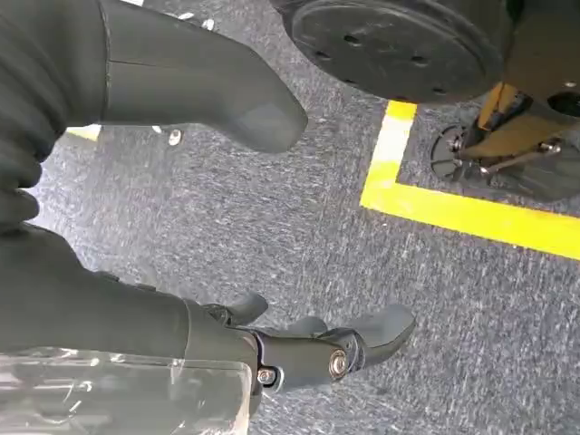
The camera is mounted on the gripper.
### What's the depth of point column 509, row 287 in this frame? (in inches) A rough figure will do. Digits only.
24

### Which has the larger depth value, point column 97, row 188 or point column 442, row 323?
point column 97, row 188

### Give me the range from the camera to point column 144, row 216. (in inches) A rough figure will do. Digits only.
48

